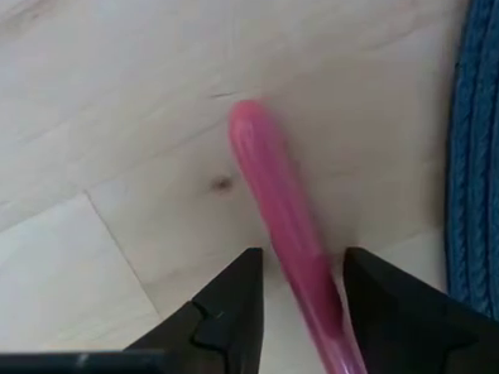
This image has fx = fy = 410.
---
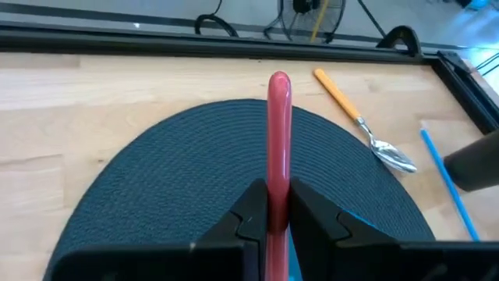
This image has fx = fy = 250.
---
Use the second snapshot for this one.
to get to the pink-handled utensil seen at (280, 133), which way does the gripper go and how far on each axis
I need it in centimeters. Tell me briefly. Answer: Head 0.0 centimetres right, 2.7 centimetres up and 0.8 centimetres back.
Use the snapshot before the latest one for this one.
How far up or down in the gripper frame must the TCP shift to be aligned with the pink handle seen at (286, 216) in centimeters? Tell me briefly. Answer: I'd say 1.4 centimetres up.
